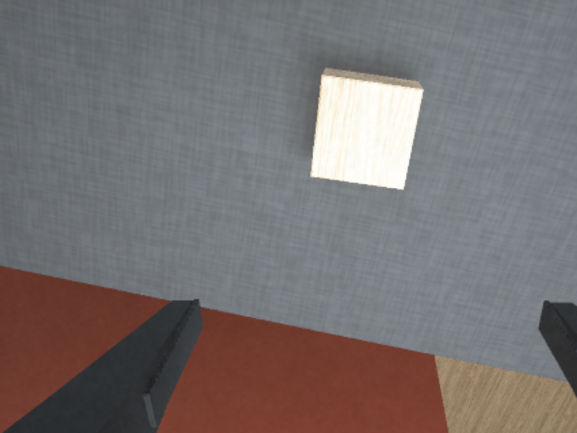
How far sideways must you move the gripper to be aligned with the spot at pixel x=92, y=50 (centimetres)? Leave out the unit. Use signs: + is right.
-16.4

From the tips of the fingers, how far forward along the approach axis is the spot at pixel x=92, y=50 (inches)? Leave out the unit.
8.0

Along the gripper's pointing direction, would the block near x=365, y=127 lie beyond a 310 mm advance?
No

